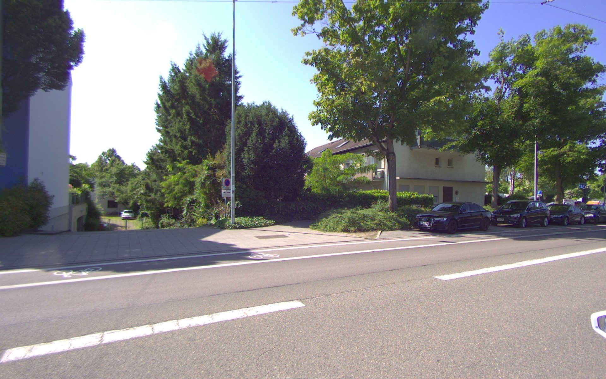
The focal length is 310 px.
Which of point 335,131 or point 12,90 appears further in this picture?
point 335,131

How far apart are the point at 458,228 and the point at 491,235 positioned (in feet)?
8.97

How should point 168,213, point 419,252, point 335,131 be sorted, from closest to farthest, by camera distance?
point 419,252 → point 335,131 → point 168,213

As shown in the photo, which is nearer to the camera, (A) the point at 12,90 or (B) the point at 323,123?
(A) the point at 12,90

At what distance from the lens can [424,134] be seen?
24.5m

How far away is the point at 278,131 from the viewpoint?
63.6 ft

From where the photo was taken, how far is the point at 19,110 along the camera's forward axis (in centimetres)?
1304

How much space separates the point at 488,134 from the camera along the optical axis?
21313 mm

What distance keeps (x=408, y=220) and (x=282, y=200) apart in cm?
698

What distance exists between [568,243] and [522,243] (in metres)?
1.54

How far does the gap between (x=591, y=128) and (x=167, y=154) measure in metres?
38.6

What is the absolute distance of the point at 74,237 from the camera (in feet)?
33.6

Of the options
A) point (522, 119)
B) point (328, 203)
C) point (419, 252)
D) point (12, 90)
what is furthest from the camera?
point (522, 119)

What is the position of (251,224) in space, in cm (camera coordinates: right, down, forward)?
(-248, 146, 1438)

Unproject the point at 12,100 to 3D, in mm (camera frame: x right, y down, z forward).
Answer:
(-10339, -3105, 10970)

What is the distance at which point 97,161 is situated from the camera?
79677mm

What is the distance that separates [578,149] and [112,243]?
3195 cm

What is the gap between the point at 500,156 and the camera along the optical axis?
69.2ft

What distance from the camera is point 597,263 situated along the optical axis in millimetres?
7228

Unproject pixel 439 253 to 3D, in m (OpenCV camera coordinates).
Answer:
(3.47, 1.54, 8.04)

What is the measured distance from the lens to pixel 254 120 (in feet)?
55.0

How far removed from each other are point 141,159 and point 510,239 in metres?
32.3

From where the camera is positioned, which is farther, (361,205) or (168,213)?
(168,213)
